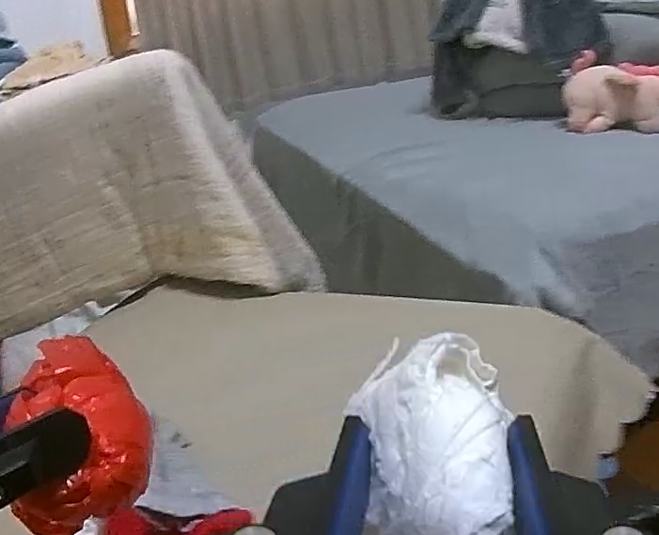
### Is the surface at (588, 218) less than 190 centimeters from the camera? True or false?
true

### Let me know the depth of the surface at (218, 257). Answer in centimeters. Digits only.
65.5

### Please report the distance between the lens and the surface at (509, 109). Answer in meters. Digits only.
1.496

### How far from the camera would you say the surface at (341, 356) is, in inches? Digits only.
20.2

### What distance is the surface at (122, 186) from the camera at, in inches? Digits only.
26.3

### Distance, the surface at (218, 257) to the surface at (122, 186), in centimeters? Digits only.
15.3

